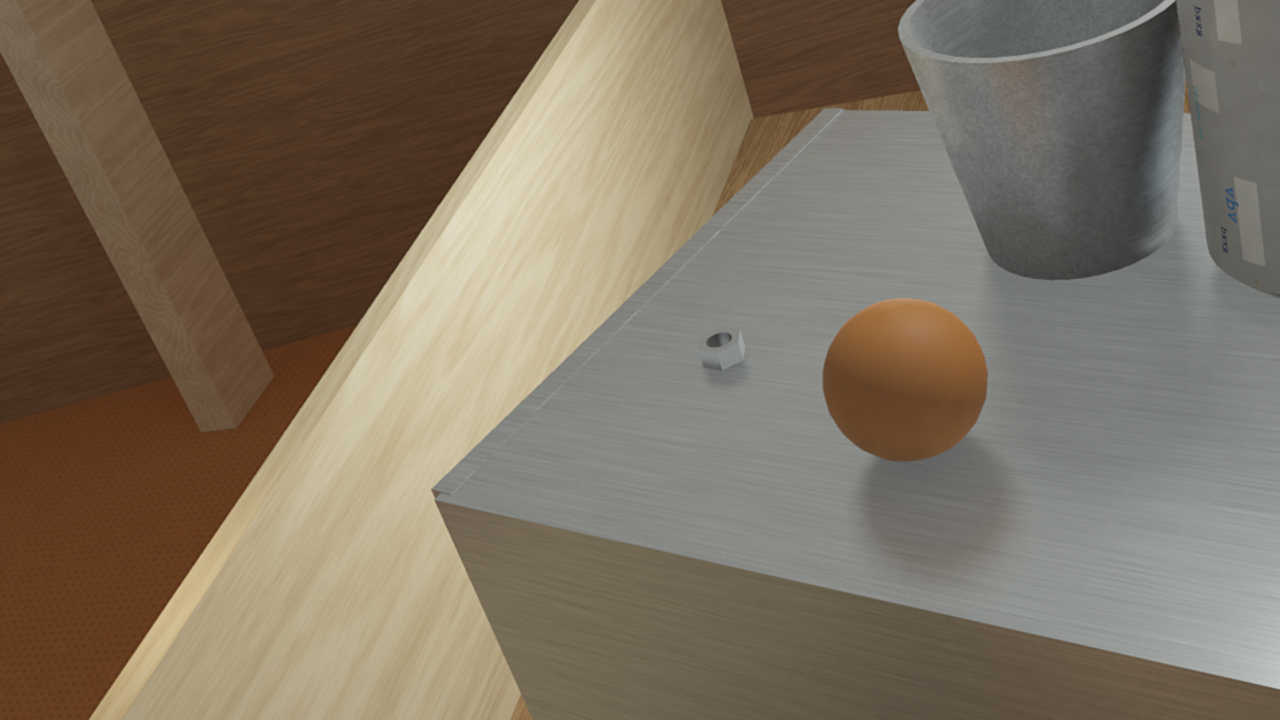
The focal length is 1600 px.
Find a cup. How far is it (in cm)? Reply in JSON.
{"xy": [1057, 124], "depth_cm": 44.1}
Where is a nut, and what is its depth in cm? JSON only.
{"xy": [721, 348], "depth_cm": 48.9}
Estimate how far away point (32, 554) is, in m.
3.097
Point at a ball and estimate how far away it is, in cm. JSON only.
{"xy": [905, 380], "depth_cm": 39.9}
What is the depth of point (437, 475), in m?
1.110
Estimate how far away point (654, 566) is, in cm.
43.1
